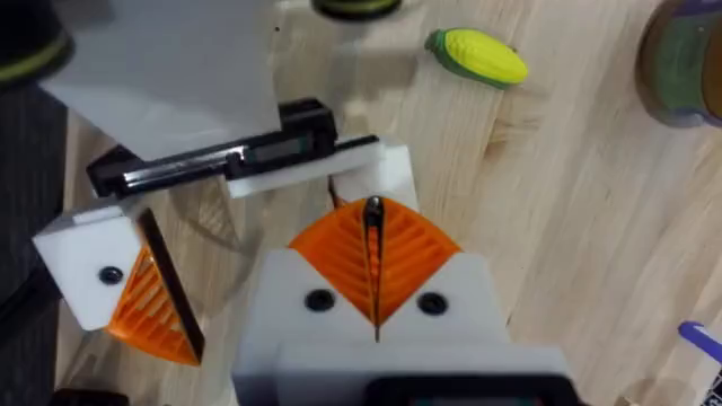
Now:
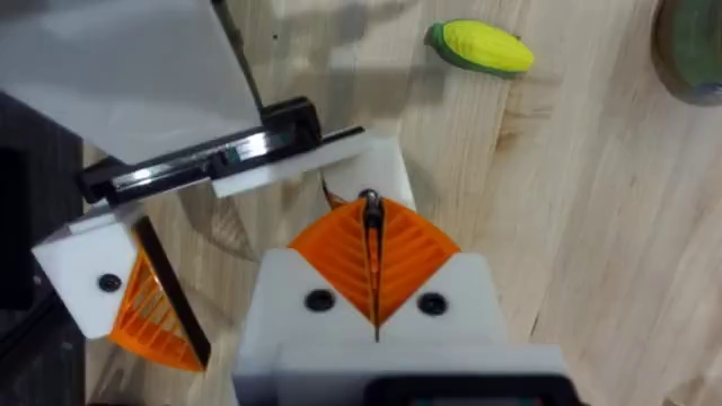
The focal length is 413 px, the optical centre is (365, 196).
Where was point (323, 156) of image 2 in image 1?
[336, 161]
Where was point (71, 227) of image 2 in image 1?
[75, 218]
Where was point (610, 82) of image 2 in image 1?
[596, 99]
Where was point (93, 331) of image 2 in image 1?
[90, 322]
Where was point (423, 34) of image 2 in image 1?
[424, 38]
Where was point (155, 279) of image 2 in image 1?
[156, 272]
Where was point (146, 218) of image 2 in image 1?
[149, 210]
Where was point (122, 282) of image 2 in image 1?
[124, 275]
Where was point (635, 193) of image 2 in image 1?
[609, 205]
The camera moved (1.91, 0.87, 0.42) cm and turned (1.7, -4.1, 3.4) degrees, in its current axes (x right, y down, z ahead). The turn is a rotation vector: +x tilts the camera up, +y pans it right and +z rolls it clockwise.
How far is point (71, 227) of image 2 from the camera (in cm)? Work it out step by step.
Same point in image 1: (75, 218)
Lens distortion: small
Without the rotation = (75, 218) rotated by (-1.7, 4.1, -3.4) degrees = (118, 245)
Parallax in x = 118 − 71 = 47 px
Pixels from centre = 118 − 365 = -247 px
Depth = (focal length × move right − pixels from centre × move ahead) / parallax = (413 × 1.91 − (-247) × 0.42) / 47 = (788.83 − (-103.74)) / 47 = 892.57 / 47 = 19.0 cm
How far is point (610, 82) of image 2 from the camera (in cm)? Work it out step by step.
Same point in image 1: (596, 99)
Lens distortion: small
Without the rotation = (596, 99) rotated by (-1.7, 4.1, -3.4) degrees = (628, 93)
Parallax in x = 628 − 610 = 18 px
Pixels from centre = 628 − 365 = 263 px
Depth = (focal length × move right − pixels from centre × move ahead) / parallax = (413 × 1.91 − 263 × 0.42) / 18 = (788.83 − 110.46) / 18 = 678.37 / 18 = 37.7 cm
